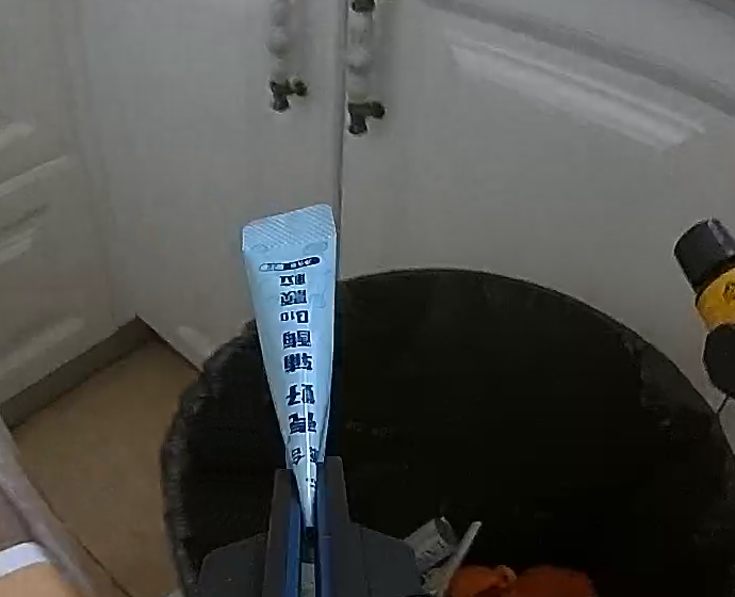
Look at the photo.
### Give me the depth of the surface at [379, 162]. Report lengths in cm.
49.5 centimeters

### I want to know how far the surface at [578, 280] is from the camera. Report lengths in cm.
42.6 centimeters

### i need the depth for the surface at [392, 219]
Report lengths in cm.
51.4 centimeters

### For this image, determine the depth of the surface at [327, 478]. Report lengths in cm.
11.3 centimeters

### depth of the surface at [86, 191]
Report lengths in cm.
79.6 centimeters

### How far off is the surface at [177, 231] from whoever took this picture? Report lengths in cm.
75.0 centimeters

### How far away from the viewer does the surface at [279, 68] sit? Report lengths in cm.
47.3 centimeters

